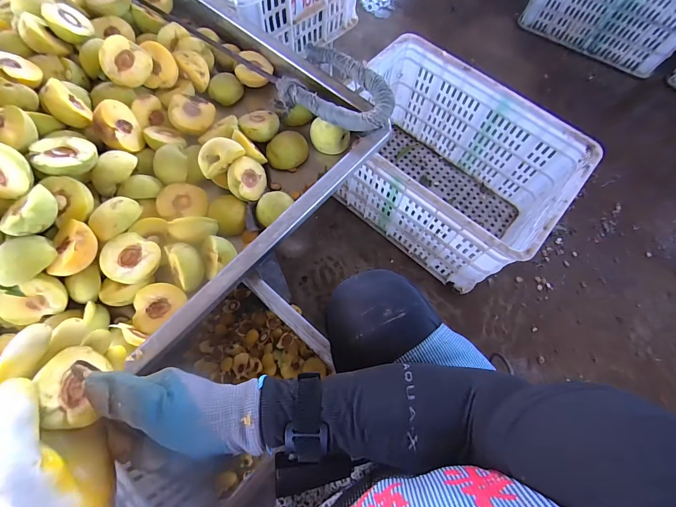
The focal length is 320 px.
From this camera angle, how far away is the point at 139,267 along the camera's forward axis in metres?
0.364

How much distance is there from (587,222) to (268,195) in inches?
41.37

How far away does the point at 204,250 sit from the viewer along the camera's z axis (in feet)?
1.302

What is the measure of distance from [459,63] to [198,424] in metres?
0.883

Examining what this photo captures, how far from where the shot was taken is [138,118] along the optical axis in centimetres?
45.6

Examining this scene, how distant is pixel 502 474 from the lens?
0.731 feet

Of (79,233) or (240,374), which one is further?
(240,374)

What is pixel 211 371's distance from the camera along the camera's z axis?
667 millimetres

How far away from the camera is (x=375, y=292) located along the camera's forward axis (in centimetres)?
33.8

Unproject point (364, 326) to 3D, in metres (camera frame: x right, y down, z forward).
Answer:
(0.027, 0.075, 0.329)

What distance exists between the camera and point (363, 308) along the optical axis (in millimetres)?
331

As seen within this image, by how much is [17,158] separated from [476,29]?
4.796 ft

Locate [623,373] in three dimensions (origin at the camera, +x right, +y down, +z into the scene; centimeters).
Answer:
(74.4, 31.2, 84.0)

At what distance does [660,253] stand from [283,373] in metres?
1.211

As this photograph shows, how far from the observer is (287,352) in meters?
0.695

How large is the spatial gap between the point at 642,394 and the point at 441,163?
0.829 meters

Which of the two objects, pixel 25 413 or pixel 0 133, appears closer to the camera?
pixel 25 413

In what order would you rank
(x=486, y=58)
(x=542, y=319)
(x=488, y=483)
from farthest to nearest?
1. (x=486, y=58)
2. (x=542, y=319)
3. (x=488, y=483)

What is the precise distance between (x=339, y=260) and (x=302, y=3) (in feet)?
1.881

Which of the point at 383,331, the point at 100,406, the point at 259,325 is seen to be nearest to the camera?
the point at 100,406

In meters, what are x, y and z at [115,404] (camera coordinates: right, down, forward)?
(-0.172, 0.117, 0.247)

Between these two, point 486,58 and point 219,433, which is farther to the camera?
point 486,58

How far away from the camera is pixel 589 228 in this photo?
100.3 cm
